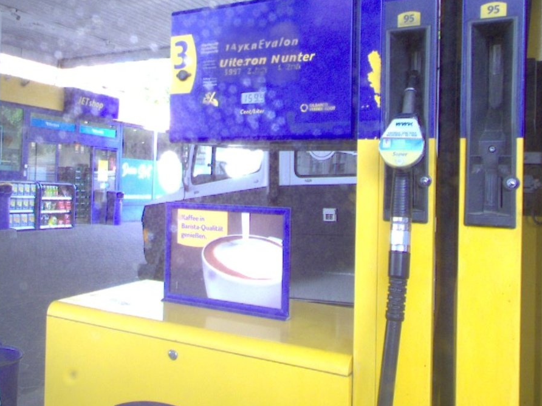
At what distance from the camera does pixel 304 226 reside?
5674 mm

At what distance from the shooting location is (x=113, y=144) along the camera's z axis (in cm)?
1668

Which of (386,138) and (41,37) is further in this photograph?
(41,37)

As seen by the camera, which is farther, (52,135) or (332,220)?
(52,135)

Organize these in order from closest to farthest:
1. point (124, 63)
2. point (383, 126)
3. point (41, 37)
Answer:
point (383, 126) < point (41, 37) < point (124, 63)

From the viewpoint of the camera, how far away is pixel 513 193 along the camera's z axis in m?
1.29

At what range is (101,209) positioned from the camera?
16402 mm

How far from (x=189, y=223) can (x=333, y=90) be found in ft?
16.1

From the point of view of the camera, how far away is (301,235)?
5647 mm

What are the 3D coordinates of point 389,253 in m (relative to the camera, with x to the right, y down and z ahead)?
(0.96, 0.40, 5.34)

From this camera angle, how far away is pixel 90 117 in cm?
1571

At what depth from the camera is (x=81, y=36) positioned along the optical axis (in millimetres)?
13816

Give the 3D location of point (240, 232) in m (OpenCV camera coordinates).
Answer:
(-0.31, 0.27, 5.78)

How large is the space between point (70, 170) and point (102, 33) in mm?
6101

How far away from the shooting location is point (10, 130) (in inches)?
754

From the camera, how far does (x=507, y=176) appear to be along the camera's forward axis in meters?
1.26

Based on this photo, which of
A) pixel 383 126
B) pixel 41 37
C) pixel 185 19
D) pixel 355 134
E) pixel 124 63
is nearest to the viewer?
pixel 383 126

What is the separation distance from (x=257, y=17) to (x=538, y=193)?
2.25 feet

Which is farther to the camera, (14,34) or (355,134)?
(14,34)

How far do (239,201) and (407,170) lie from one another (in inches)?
175

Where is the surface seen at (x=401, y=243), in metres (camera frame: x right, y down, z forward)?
(1.05, 0.31, 5.29)

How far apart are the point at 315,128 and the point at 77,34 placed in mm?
13687

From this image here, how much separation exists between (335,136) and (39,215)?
13130 millimetres
